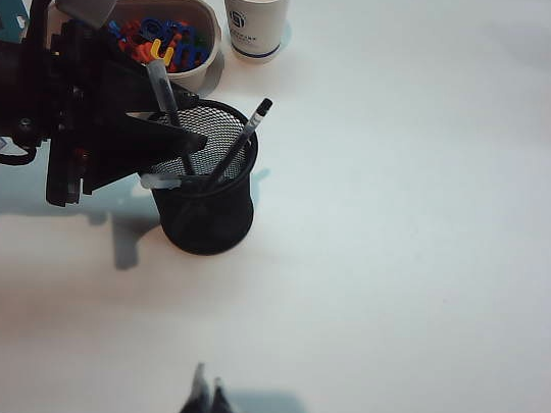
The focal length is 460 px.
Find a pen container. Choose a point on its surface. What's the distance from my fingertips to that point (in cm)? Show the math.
Where the fingertips would meet: at (209, 394), depth ≈ 9.6 cm
Pen container: at (202, 220), depth ≈ 36.1 cm
Ahead = object depth - fingertip depth = 36.1 - 9.6 = 26.5 cm
Right of the fingertips ≈ -3.0 cm
Down from the fingertips ≈ -3.2 cm
Total distance = √(ahead² + right² + down²) = √(26.5² + (-3.0)² + (-3.2)²) = 26.9 cm
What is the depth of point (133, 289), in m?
0.388
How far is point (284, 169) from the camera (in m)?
0.443
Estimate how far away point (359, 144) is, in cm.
45.7
